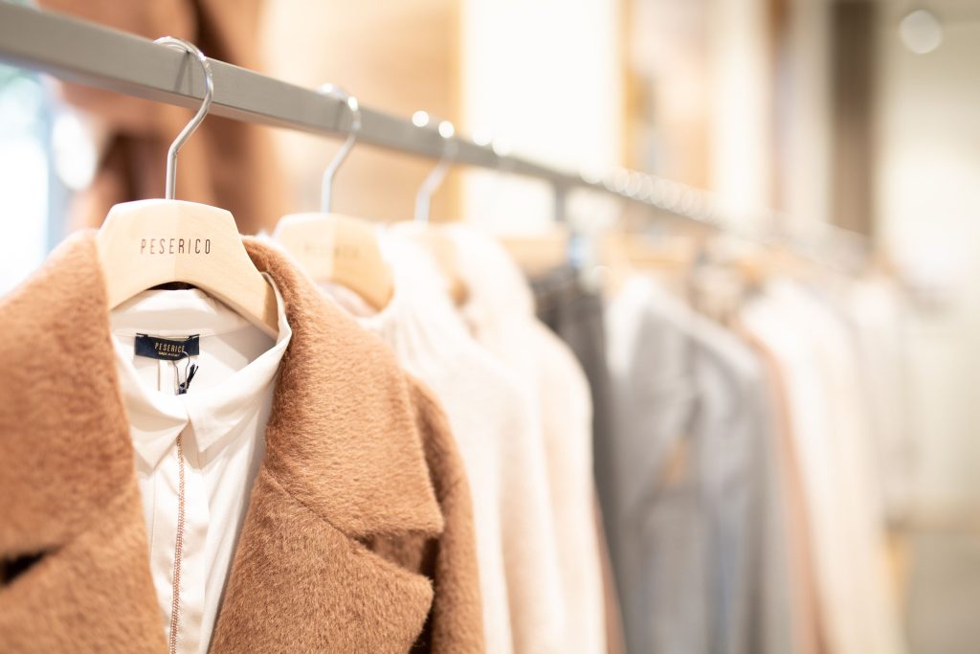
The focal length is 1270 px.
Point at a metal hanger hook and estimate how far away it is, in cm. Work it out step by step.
Position in the image: (197, 117)
Edges: (171, 199), (193, 44)
Span in pixels = √((193 − 171)² + (199 − 44)²) = 157 px
True span ≈ 10.8 cm
Depth = focal length × true span / span in pixels = 1270 × 10.8 / 157 = 87.4 cm
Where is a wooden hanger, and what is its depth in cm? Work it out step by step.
Position in the image: (181, 239)
Edges: (158, 39), (273, 336)
Span in pixels = √((273 − 158)² + (336 − 39)²) = 318 px
True span ≈ 22.2 cm
Depth = focal length × true span / span in pixels = 1270 × 22.2 / 318 = 88.7 cm
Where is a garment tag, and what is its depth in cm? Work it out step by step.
Position in the image: (167, 348)
Edges: (136, 346), (200, 349)
Span in pixels = √((200 − 136)² + (349 − 346)²) = 64 px
True span ≈ 4.8 cm
Depth = focal length × true span / span in pixels = 1270 × 4.8 / 64 = 95.2 cm
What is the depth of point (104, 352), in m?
0.816
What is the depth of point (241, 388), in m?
0.930
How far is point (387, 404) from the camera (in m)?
0.996
